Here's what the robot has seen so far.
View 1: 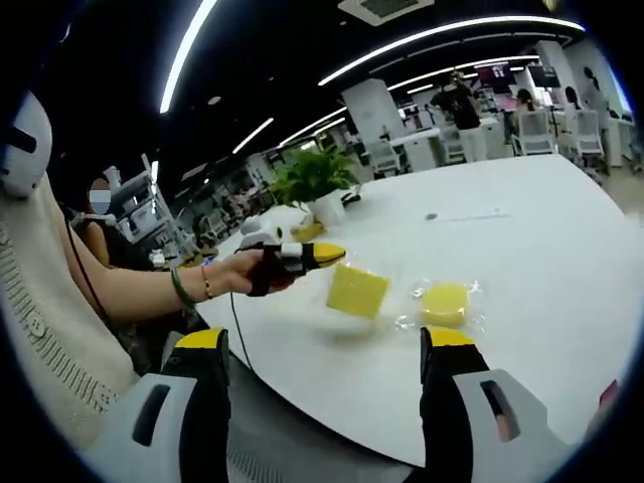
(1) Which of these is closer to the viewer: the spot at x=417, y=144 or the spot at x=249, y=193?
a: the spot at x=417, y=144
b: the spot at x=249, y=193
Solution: a
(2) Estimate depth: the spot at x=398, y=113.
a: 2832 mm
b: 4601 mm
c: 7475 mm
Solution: b
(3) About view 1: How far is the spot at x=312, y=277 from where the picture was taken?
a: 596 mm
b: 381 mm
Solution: a
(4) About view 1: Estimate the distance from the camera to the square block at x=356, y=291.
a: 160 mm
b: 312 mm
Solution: b
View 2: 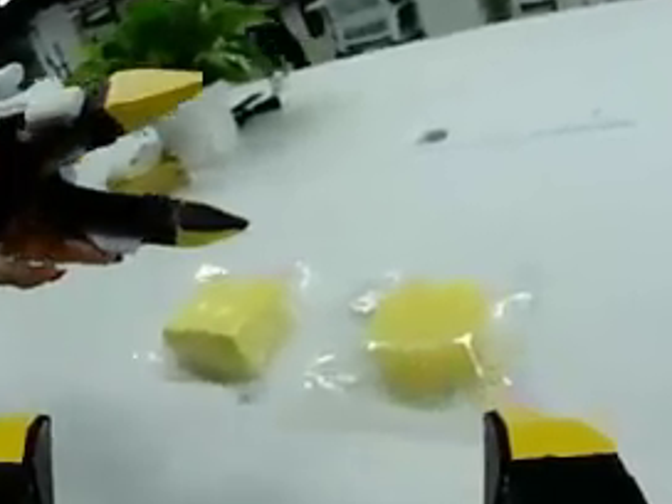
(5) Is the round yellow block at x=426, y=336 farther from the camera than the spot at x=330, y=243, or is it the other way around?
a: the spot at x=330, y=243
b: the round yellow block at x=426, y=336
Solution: a
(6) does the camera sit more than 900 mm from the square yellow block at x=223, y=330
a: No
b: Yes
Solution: a
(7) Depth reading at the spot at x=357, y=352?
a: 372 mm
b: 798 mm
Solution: a
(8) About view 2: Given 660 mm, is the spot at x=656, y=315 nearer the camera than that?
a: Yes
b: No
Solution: a
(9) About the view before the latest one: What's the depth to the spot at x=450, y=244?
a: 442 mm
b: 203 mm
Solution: a
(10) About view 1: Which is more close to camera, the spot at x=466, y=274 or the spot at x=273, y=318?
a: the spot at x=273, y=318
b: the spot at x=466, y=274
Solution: b
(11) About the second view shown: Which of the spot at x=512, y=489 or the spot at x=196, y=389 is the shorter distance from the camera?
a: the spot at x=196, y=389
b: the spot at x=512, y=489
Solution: b
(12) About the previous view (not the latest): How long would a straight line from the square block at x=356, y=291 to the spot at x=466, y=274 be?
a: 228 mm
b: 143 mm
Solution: a
